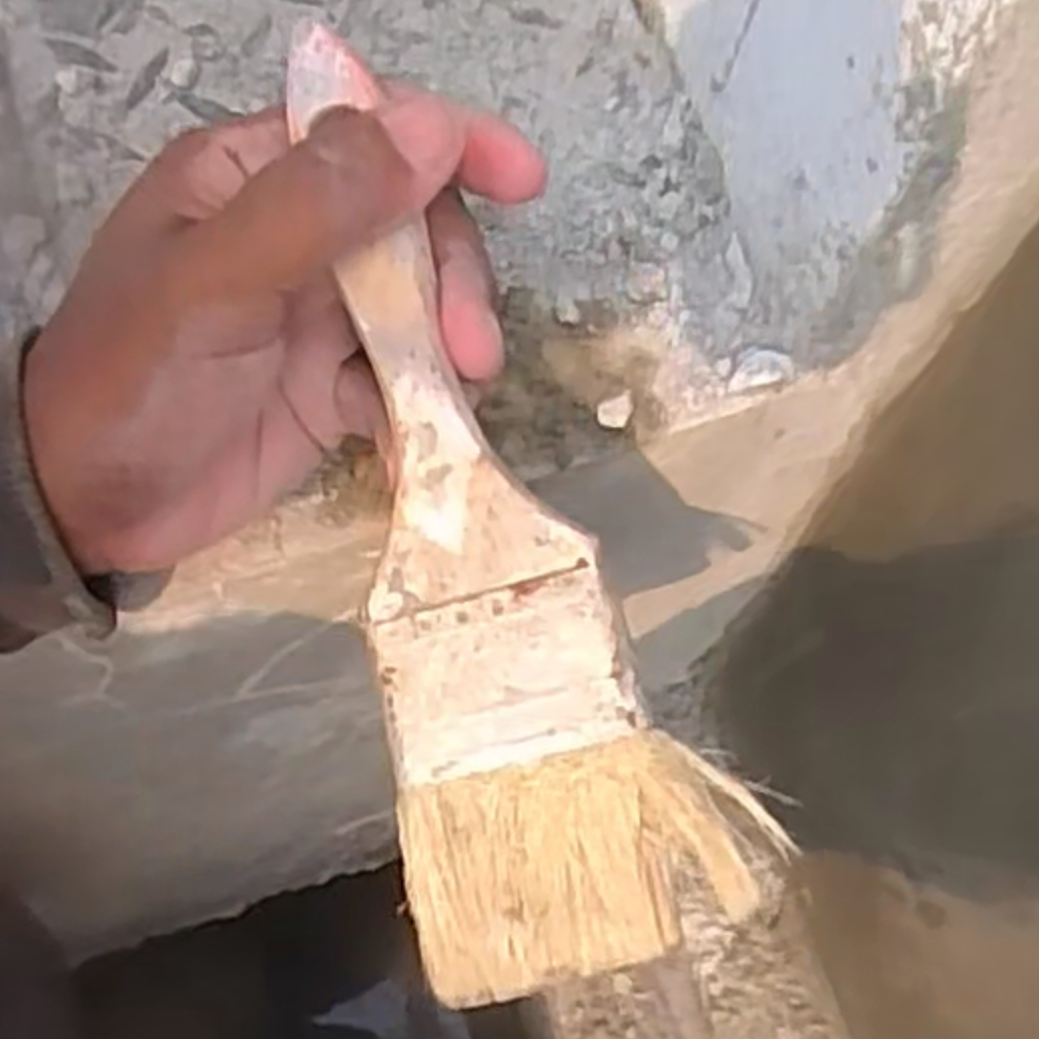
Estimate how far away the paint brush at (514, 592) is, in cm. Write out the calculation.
Edges: (290, 41), (761, 909)
Real size across the view ≈ 19.0 cm
Apparent size = √((761 - 290)² + (909 - 41)²) = 988 px
Focal length ≈ 1290 px
Distance from the camera = focal length · real size / apparent size = 1290 · 19.0 / 988 = 24.8 cm
